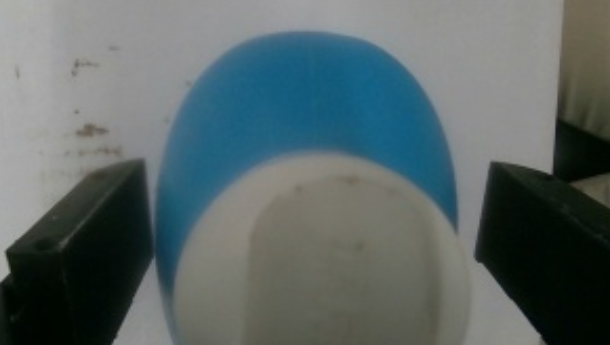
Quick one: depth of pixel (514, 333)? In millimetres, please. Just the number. 254
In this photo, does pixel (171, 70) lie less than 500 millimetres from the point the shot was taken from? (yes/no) Yes
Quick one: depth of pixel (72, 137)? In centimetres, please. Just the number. 22.3
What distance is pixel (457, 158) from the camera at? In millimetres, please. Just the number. 239
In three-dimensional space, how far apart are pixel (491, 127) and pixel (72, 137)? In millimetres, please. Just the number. 213
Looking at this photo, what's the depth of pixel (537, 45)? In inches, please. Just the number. 9.2
